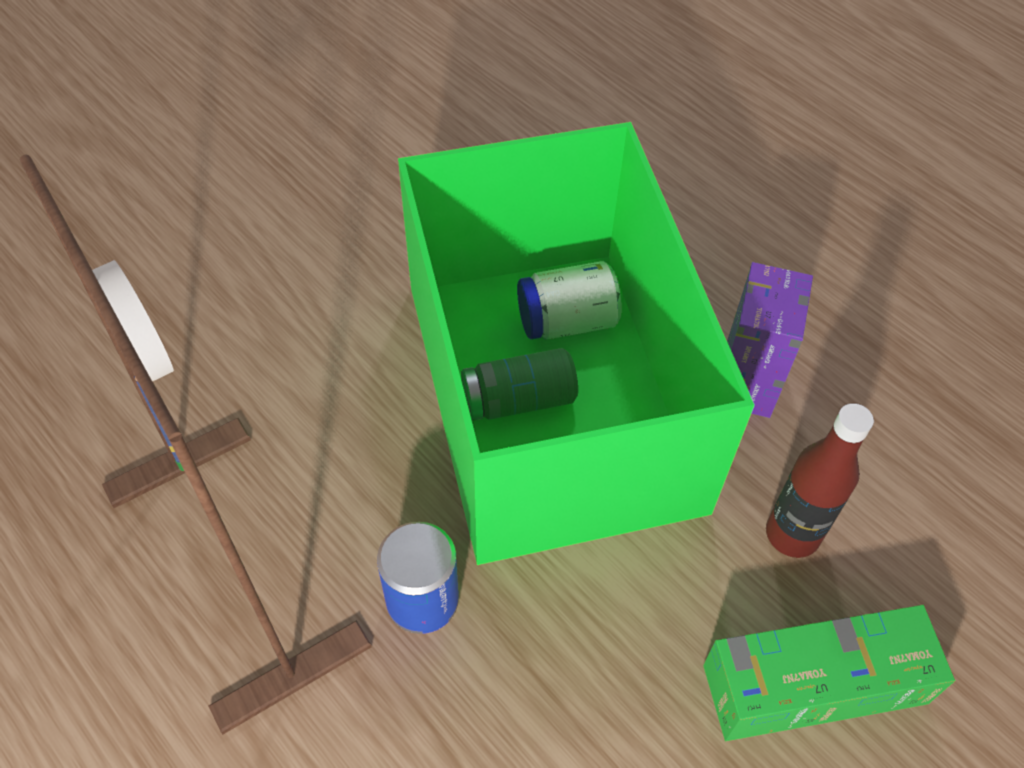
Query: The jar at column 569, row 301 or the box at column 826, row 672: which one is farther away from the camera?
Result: jar
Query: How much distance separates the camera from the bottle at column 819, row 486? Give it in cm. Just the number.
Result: 98.8
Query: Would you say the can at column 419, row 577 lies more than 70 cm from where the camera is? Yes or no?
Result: yes
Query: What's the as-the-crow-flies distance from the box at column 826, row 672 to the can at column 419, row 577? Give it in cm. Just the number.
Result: 38.5
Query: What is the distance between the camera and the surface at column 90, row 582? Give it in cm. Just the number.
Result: 107.7
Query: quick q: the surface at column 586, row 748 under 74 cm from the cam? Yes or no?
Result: no
